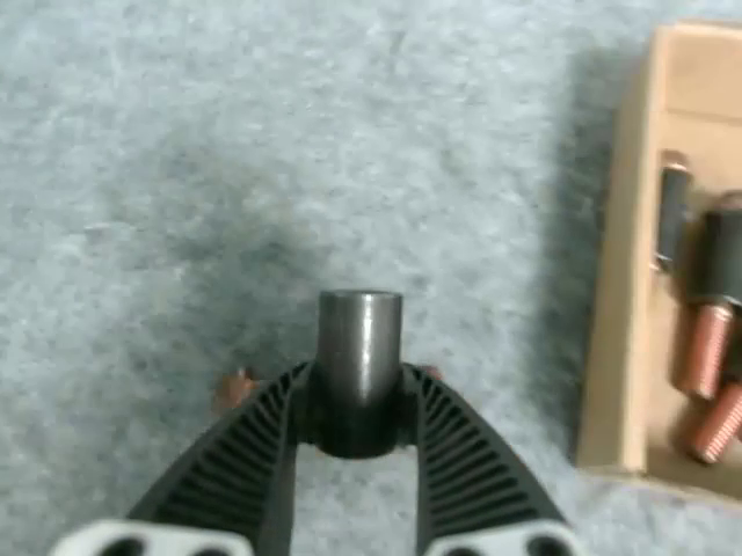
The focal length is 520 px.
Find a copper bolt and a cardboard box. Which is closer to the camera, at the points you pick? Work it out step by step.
Copper bolt: pixel (714, 319), depth ≈ 17.0 cm
Cardboard box: pixel (681, 107), depth ≈ 20.8 cm
Depths: 17.0 < 20.8
Closer: copper bolt
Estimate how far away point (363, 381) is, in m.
0.114
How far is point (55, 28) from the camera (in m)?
0.240
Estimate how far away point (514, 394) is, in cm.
17.4
